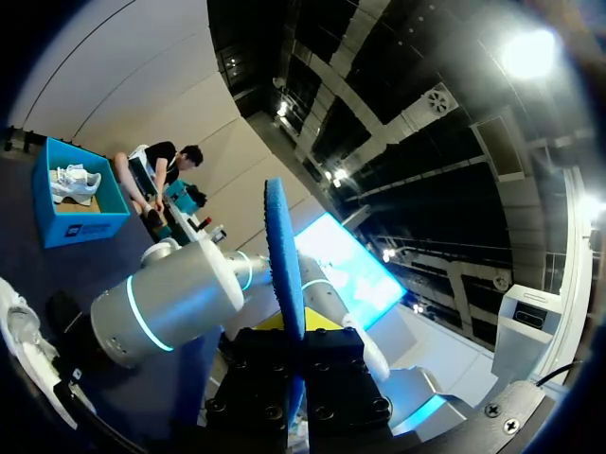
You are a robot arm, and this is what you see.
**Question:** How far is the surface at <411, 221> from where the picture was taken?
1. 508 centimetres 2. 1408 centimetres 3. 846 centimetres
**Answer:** 1

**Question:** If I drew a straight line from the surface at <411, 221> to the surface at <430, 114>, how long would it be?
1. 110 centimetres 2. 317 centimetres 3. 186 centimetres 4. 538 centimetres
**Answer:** 2

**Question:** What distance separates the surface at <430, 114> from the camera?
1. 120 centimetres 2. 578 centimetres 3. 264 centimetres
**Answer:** 3

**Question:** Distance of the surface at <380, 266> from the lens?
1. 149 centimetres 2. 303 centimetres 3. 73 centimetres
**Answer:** 1

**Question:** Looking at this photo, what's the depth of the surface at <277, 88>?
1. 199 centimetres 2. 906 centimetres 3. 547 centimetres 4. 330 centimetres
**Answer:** 3

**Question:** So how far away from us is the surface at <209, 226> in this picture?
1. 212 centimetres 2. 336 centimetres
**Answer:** 1

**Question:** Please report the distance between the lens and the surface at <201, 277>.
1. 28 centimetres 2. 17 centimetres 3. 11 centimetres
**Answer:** 2

